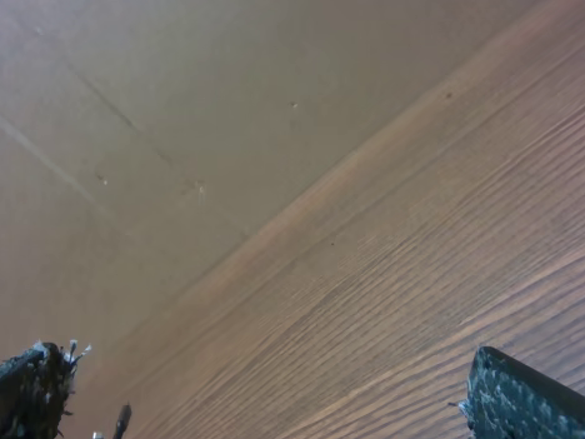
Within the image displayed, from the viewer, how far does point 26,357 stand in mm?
79

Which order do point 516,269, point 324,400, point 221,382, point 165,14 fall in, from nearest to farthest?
point 516,269 → point 324,400 → point 221,382 → point 165,14

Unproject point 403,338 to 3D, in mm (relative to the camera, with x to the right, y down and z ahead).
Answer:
(82, 88, 305)

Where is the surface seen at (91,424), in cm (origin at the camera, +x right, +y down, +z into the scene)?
(-29.5, 30.1, 57.8)

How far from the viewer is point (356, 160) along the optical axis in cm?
57.6

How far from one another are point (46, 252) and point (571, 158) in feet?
2.290

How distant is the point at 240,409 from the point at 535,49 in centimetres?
48.8

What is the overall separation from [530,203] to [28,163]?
0.635 m

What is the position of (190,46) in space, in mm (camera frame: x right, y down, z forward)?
(-138, -233, 539)

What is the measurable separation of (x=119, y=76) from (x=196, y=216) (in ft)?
0.757

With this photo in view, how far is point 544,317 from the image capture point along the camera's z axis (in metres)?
0.245

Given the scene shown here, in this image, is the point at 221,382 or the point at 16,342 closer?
the point at 221,382

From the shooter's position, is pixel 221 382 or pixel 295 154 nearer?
pixel 221 382

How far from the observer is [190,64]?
21.59 inches

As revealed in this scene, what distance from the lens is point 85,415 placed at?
0.615 metres

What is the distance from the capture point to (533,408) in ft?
0.249

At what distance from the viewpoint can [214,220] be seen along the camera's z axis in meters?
0.644

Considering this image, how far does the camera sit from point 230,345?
0.465m

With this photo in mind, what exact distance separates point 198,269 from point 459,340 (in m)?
0.485

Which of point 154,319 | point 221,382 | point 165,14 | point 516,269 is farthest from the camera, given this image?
point 154,319

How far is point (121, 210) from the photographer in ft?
2.040

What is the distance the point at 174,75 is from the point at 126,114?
8.9 cm
